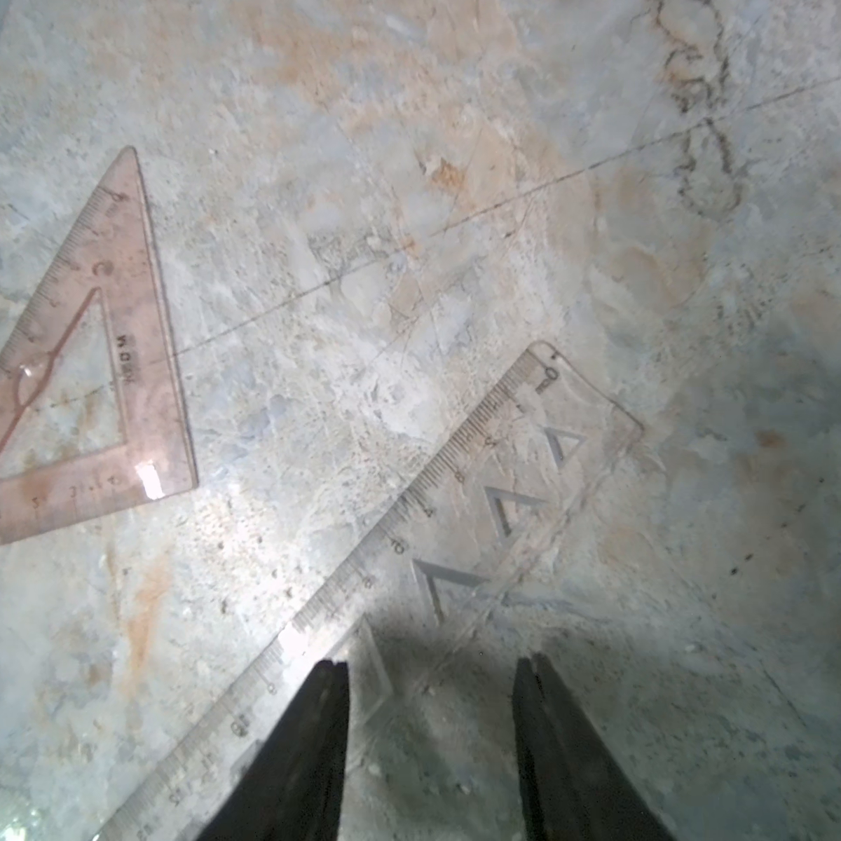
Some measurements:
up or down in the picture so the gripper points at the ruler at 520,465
Nudge it up.

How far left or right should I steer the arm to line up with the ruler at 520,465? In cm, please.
It's 2.2cm to the right.

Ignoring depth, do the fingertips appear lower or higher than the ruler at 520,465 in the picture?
In the picture, the fingertips appear lower than the ruler at 520,465.

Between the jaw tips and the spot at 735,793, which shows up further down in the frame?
The spot at 735,793 is further down in the frame.

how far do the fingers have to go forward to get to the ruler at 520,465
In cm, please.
Approximately 3.1cm.

